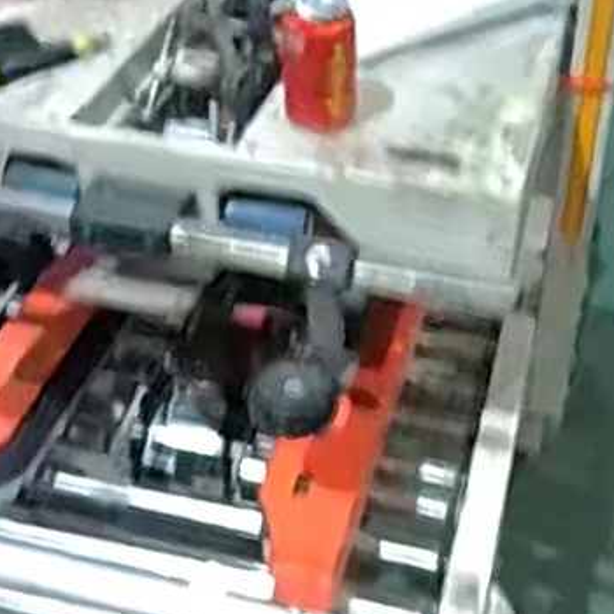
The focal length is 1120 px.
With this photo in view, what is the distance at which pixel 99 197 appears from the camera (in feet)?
3.493

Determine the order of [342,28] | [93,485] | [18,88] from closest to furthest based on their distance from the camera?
[342,28] → [18,88] → [93,485]

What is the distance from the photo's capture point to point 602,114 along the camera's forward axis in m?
1.192

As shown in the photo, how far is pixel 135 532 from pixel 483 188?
1.799 ft

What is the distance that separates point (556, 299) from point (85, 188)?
0.617 metres

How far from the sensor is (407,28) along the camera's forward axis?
119.7 centimetres

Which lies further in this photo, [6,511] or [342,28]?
[6,511]

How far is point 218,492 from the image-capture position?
127.7 cm

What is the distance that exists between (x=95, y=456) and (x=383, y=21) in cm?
57.7

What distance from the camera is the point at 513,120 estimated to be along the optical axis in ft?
3.296

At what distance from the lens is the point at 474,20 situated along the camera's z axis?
46.39 inches

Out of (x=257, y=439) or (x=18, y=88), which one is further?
(x=257, y=439)

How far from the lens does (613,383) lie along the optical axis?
7.343 feet

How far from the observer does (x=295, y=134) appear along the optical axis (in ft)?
3.224

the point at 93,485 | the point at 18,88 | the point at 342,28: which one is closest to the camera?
the point at 342,28

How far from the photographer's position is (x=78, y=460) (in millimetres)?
1257

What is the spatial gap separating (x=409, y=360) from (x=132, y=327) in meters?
0.327

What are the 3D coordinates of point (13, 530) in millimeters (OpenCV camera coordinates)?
(-302, 229, 1178)

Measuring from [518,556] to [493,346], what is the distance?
2.133 feet

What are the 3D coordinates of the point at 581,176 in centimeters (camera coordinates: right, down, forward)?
(30.4, -14.5, 123.4)

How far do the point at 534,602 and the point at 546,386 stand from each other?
0.515m

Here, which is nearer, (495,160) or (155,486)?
(495,160)

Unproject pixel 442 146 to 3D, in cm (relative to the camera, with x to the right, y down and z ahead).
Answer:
(11.9, -14.0, 97.4)
